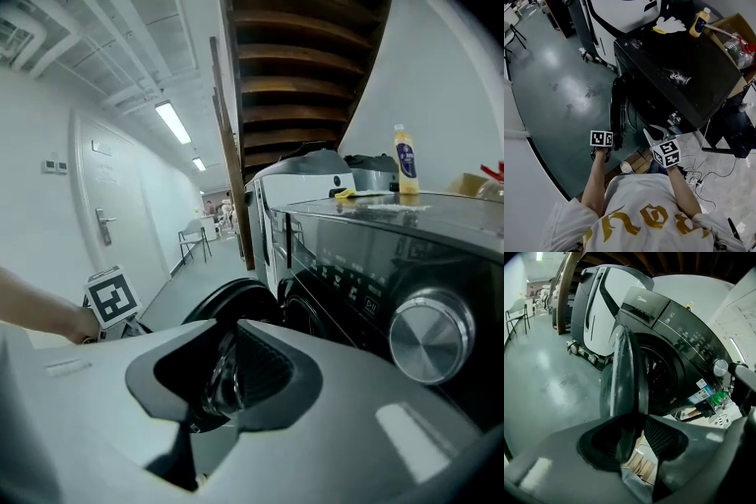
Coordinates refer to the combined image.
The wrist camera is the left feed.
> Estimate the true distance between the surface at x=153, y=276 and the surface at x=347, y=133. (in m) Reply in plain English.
The distance separating the surface at x=153, y=276 and the surface at x=347, y=133 is roughly 2.70 metres.
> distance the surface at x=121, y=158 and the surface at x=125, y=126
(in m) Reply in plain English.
Between the surface at x=121, y=158 and the surface at x=125, y=126, the distance is 0.53 metres.
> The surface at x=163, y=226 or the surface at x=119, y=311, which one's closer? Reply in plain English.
Of the surface at x=119, y=311 and the surface at x=163, y=226, the one in front from the camera's view is the surface at x=119, y=311.
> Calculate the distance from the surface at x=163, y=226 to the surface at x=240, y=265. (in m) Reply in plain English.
The direct distance between the surface at x=163, y=226 and the surface at x=240, y=265 works out to 1.31 metres.
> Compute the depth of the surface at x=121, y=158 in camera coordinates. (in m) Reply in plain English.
The distance between the lens and the surface at x=121, y=158 is 1.10 metres.
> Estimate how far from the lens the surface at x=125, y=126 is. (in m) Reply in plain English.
The image puts the surface at x=125, y=126 at a depth of 1.10 metres.
